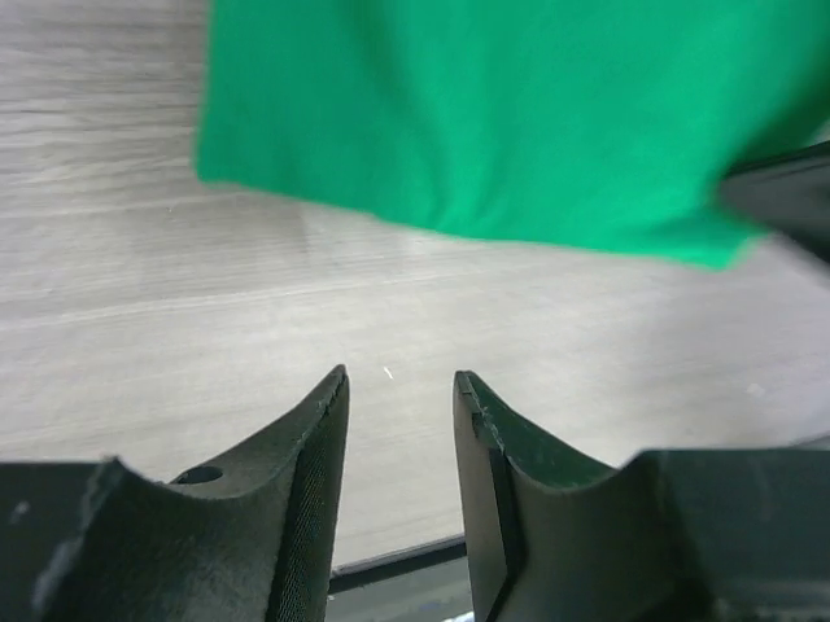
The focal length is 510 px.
Operator: how far do I still have to push forward to be even with the green cloth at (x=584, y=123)
Answer in cm. Digits only.
Robot: 8.1
Operator: Is the green cloth rightward of where the gripper currently is?
Robot: Yes.
